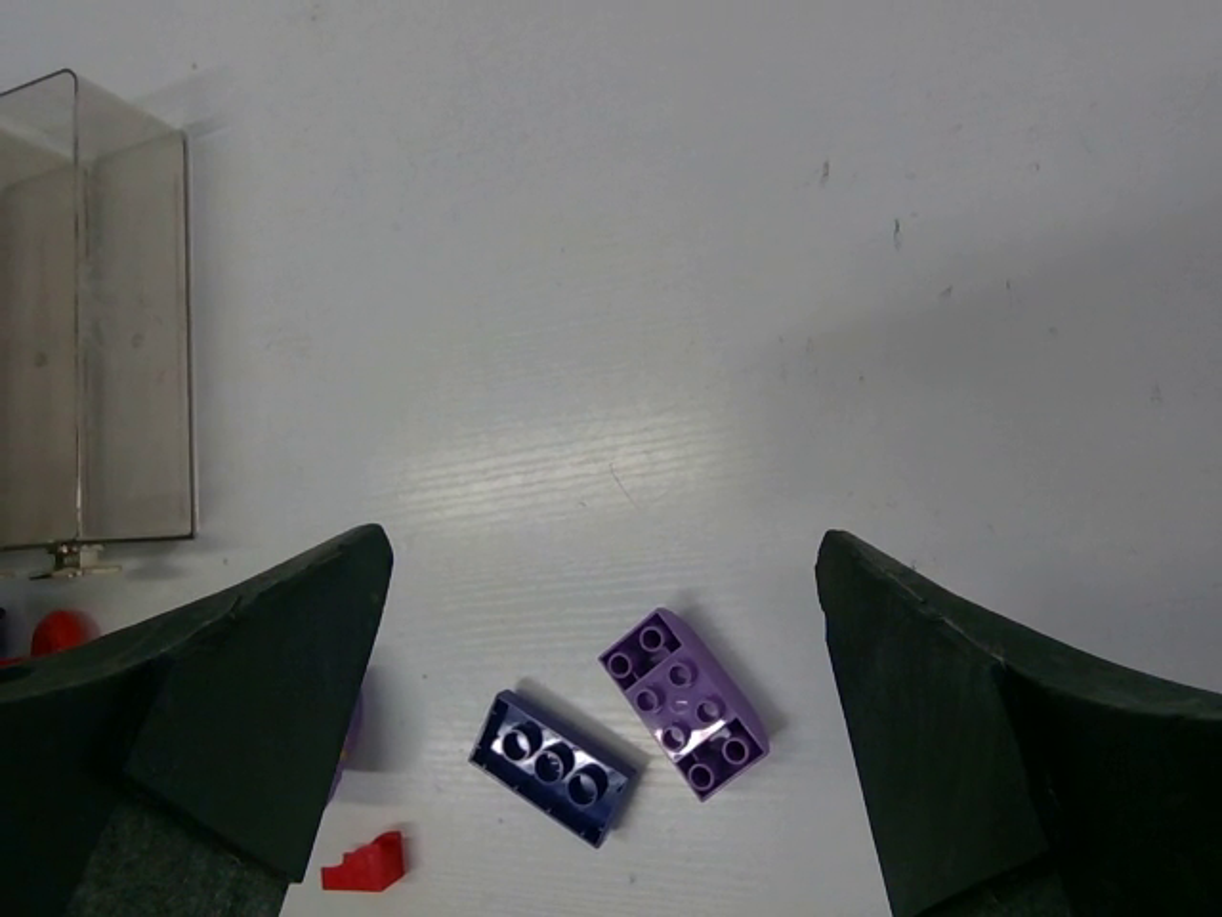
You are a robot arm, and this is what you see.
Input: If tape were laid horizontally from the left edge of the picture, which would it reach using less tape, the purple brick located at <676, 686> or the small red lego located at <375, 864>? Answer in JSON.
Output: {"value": "the small red lego"}
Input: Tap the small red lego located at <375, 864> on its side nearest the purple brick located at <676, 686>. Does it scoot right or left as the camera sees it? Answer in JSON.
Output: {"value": "left"}
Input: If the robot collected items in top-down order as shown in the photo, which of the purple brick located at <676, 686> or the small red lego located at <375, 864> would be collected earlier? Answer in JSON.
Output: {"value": "the purple brick"}
